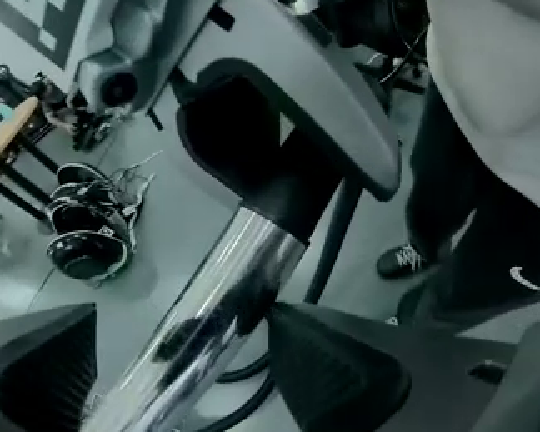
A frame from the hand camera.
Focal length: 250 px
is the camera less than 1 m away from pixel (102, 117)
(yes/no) no
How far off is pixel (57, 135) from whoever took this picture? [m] around 2.324 m
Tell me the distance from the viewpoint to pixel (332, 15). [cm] around 85.9 cm
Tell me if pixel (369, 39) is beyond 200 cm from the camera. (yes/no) no
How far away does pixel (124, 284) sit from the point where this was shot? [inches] around 44.2 in
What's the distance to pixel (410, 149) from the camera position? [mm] around 1175 mm
